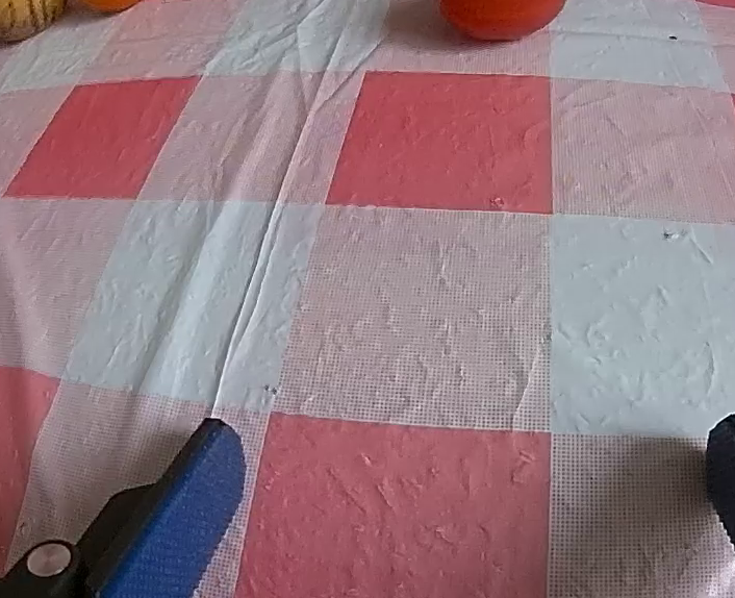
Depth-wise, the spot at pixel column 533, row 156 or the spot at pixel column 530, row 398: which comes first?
the spot at pixel column 530, row 398

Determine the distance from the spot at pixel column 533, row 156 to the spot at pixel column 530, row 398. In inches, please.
3 inches

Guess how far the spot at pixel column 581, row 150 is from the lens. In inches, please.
6 inches

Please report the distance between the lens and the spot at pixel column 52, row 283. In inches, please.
6 inches

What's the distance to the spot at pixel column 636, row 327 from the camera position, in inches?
5 inches

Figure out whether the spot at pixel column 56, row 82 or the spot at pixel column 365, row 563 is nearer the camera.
the spot at pixel column 365, row 563

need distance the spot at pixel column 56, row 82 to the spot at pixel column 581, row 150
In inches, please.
8 inches

